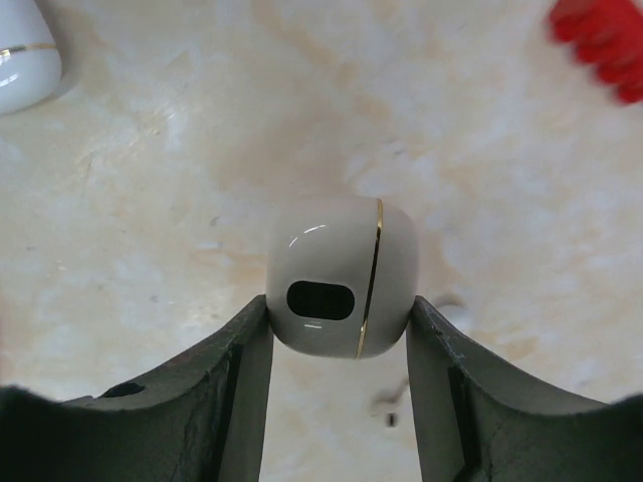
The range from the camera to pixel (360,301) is 11.9 cm.
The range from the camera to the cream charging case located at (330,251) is 11.5 cm.
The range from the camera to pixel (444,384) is 8.6 cm.
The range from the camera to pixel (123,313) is 20.2 cm.
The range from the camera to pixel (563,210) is 22.1 cm.
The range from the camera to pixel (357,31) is 18.1 cm.
